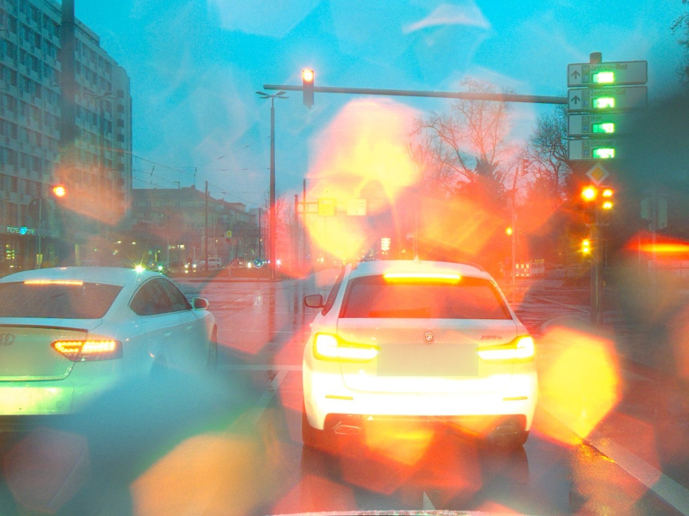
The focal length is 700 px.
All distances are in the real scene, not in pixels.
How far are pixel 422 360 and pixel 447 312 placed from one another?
1.22 feet

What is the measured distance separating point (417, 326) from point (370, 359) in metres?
0.40

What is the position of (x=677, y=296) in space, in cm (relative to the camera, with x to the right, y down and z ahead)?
(764, 83, 1566)

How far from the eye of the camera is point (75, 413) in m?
5.05

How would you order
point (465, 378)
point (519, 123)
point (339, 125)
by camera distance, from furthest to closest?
point (339, 125)
point (519, 123)
point (465, 378)

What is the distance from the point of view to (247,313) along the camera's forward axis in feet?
147

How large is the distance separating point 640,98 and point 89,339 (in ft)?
47.1

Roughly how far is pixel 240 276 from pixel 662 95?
4022cm

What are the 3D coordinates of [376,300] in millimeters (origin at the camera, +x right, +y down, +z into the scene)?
(228, 285, 4906)

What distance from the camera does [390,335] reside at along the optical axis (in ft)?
15.9

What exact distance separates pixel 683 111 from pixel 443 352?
13.2 metres

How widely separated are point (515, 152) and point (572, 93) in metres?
1.83

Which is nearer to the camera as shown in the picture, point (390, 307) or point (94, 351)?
point (390, 307)

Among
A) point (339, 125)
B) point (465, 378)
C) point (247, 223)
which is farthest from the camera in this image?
point (339, 125)

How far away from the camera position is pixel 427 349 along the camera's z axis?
4.84 metres

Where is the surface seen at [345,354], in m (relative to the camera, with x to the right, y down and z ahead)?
(0.01, 0.64, 4.90)

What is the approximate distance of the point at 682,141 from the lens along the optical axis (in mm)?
15511

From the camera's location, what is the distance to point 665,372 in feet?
30.3

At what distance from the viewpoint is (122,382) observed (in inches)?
213

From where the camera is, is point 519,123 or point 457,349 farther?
point 519,123

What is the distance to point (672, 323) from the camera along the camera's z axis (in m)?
15.4

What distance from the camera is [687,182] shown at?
15.6 m

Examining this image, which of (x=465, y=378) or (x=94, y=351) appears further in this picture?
(x=94, y=351)
